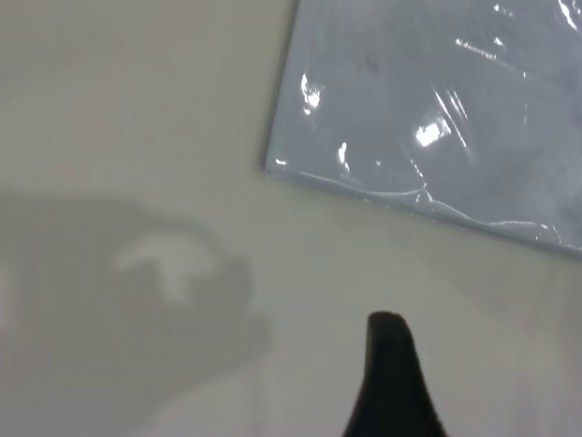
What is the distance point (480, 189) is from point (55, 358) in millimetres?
279

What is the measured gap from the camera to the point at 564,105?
41.1cm

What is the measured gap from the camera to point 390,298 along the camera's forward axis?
363mm

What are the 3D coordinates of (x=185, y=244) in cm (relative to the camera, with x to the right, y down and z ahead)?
(-5.9, 1.5, 32.2)

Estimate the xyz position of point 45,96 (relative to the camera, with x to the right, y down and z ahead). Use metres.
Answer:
(-0.127, -0.063, 0.303)

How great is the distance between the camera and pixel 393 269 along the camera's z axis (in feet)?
1.196

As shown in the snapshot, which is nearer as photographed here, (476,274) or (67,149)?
(67,149)

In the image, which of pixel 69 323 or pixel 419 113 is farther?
pixel 419 113

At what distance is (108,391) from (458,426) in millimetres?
221

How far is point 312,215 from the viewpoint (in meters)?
0.348

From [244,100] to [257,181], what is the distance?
4.8cm

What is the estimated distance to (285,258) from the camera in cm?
34.1

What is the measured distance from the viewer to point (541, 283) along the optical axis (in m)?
0.402

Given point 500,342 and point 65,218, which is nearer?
point 65,218

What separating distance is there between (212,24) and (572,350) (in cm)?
32.8

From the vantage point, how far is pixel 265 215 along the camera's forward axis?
1.110ft

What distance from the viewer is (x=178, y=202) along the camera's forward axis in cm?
32.2

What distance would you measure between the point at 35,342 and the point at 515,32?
36.0 cm

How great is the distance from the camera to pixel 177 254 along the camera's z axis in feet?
1.051

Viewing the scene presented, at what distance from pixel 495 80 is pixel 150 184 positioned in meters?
0.242

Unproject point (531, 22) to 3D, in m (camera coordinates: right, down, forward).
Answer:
(0.169, -0.138, 0.406)
